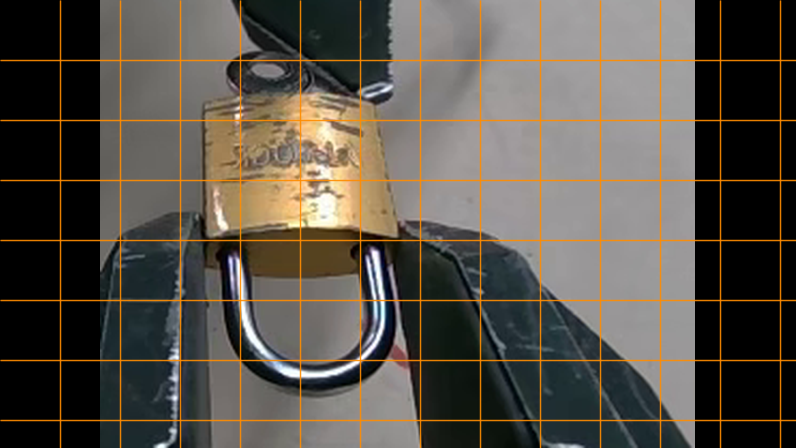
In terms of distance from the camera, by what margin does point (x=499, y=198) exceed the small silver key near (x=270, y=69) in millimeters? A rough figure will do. 137 mm.
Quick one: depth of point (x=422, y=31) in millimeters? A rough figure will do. 298 mm.
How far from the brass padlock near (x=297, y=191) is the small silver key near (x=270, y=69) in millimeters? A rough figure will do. 29 mm.
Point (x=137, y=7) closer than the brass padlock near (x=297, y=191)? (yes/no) No.
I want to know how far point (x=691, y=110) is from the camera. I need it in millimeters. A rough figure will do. 329 mm.
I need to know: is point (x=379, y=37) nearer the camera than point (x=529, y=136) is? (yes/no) Yes.
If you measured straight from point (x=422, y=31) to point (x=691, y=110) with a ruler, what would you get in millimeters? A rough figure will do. 105 mm.
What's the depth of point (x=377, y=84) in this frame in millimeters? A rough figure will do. 151 mm.
